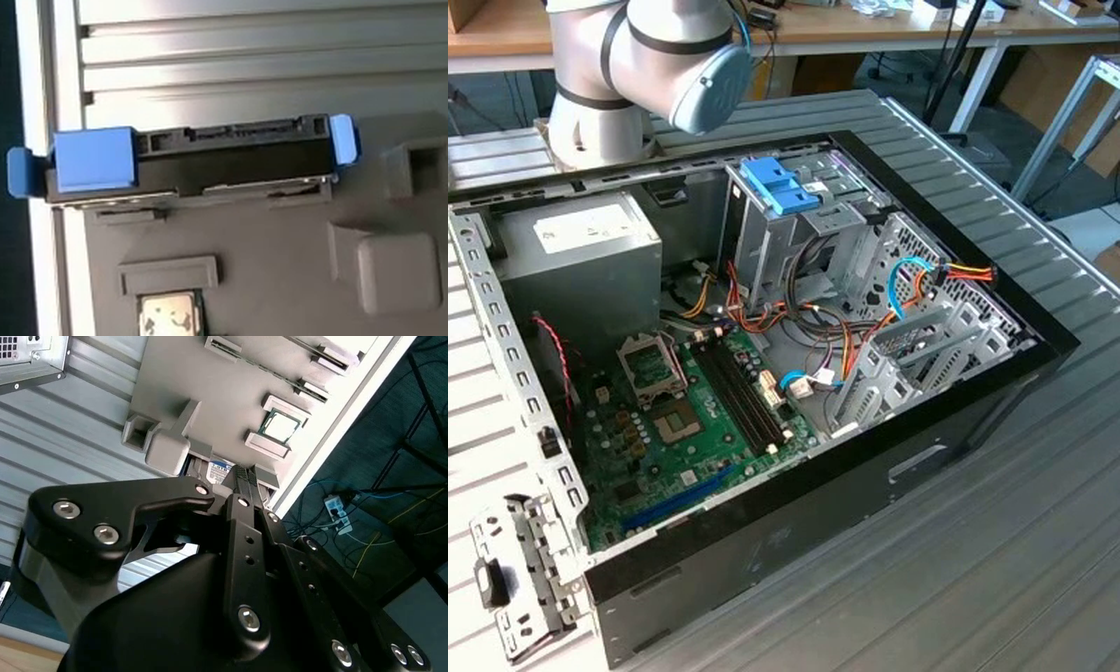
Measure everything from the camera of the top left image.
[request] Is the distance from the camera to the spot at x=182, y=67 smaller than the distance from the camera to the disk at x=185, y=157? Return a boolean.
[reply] False
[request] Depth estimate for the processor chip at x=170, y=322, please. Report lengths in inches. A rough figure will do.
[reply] 14in
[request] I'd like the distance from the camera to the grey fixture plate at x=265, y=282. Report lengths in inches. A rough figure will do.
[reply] 14in
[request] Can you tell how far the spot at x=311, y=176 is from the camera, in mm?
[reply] 211mm
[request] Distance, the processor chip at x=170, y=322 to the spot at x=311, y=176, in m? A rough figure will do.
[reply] 0.17m
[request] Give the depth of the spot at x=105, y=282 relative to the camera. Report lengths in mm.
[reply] 361mm
